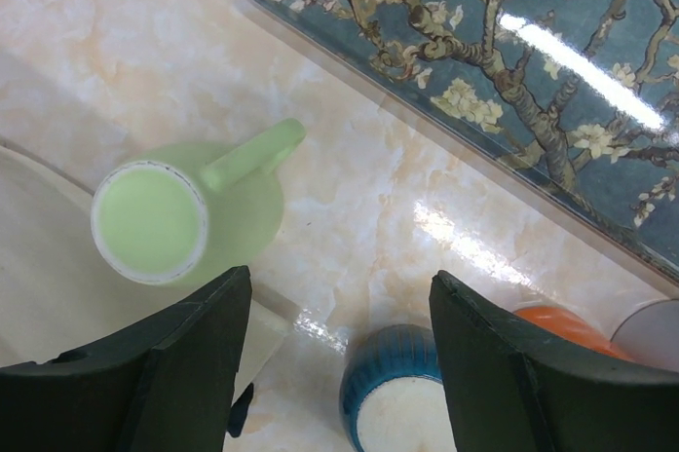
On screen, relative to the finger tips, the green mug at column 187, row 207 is higher.
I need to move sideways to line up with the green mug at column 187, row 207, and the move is 66 millimeters left.
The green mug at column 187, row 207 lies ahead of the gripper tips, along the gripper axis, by 46 millimeters.
